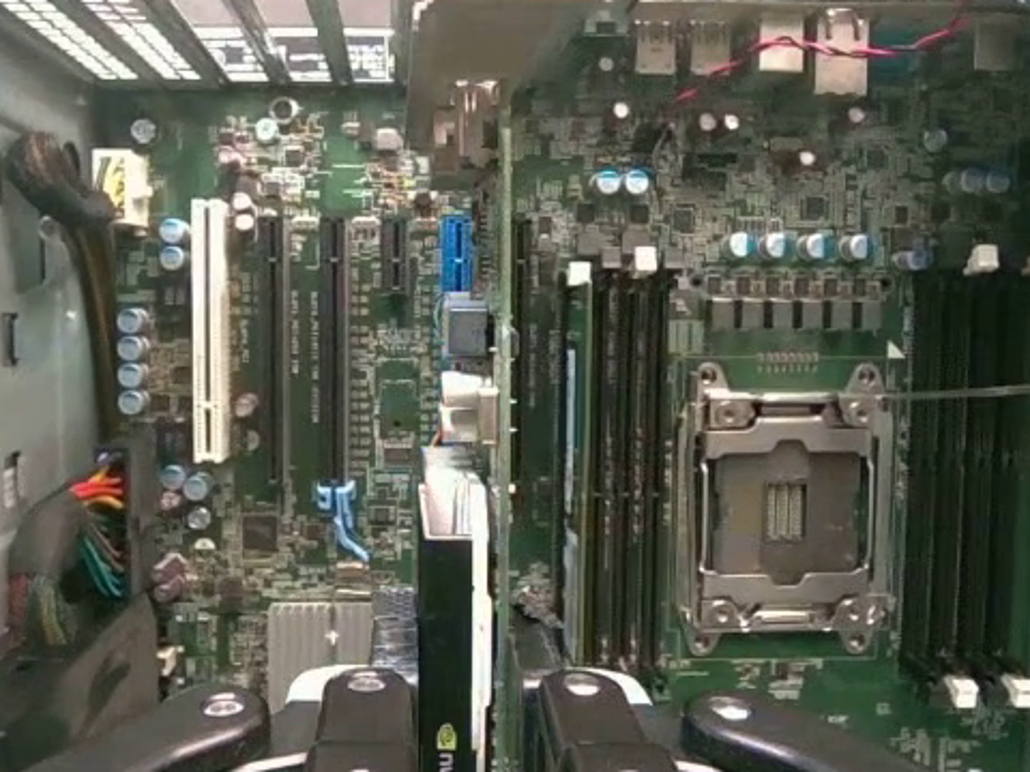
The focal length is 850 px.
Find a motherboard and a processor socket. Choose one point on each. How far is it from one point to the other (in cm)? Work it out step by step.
Motherboard: pixel (709, 322), depth ~ 28.6 cm
Processor socket: pixel (786, 511), depth ~ 29.3 cm
Difference in the image plane ~ 7.2 cm
Depth difference = 29.3 - 28.6 = 0.7 cm
Distance = sqrt(difference in the image plane**2 + depth difference**2) = sqrt(7.2**2 + 0.7**2) = 7.2 cm
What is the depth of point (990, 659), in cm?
29.1
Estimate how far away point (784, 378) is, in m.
0.292
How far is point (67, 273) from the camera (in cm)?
26.6
